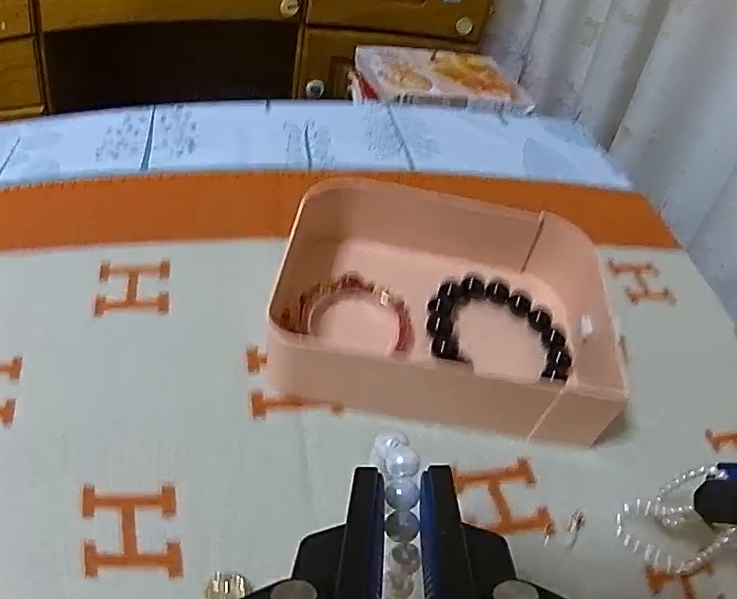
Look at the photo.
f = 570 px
Prompt: For this image, is pixel (175, 420) less than 580 millimetres away from the camera?
Options: No | Yes
Response: Yes

Prompt: For this image, is pixel (104, 174) less than 620 millimetres away from the camera?
Options: Yes | No
Response: Yes

Prompt: For this image, is pixel (292, 263) less than 200 millimetres away from the camera?
Options: No | Yes
Response: No

Prompt: For this image, is pixel (197, 77) less than 500 millimetres away from the camera?
Options: Yes | No
Response: No

